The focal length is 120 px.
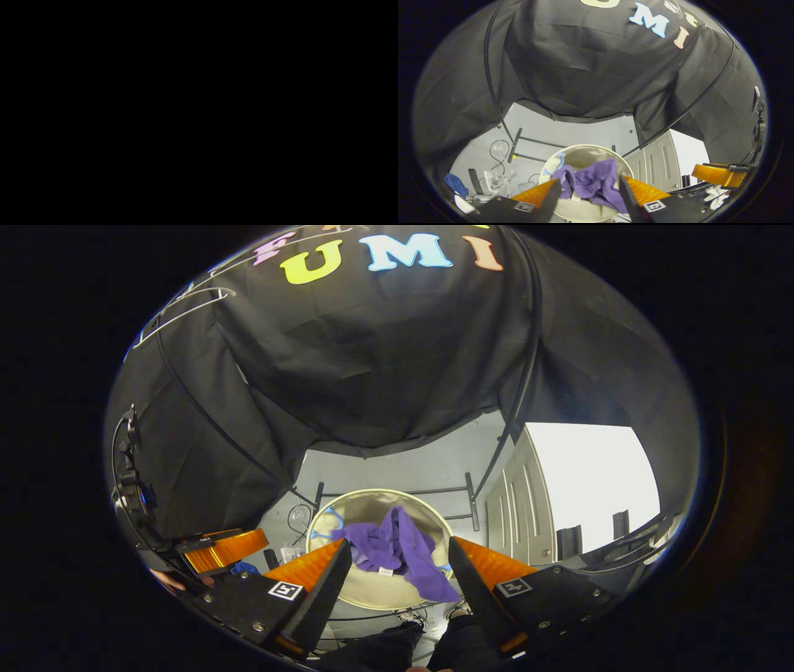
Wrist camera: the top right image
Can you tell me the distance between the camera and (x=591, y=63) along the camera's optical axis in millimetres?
778

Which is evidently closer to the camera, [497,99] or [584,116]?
[497,99]

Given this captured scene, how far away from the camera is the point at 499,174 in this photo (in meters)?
0.583

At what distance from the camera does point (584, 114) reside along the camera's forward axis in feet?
3.691

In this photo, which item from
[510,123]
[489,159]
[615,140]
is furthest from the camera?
[615,140]

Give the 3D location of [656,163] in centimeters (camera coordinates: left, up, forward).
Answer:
(-39.3, -36.0, 61.8)

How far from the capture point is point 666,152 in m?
0.582

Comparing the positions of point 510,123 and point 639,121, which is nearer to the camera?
point 510,123

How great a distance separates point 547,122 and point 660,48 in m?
1.239

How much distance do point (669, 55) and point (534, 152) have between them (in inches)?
58.25

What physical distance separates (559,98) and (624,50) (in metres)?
0.668

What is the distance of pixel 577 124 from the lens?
1156 millimetres

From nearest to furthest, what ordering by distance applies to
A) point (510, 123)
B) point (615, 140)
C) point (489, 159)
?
point (489, 159) < point (510, 123) < point (615, 140)

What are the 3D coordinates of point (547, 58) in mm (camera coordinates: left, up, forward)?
(323, 424, 709)

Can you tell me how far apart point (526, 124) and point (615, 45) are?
104.8cm

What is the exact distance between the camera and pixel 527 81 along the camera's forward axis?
2.744ft

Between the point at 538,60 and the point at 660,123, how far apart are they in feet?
4.339

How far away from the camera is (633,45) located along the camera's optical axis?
0.698 metres

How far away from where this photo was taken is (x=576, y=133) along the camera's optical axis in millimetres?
1091

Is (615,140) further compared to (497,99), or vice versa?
(615,140)

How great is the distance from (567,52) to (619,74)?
1.390ft

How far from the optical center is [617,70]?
838 mm

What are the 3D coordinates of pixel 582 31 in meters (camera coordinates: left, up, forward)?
(0.071, 0.588, 0.606)
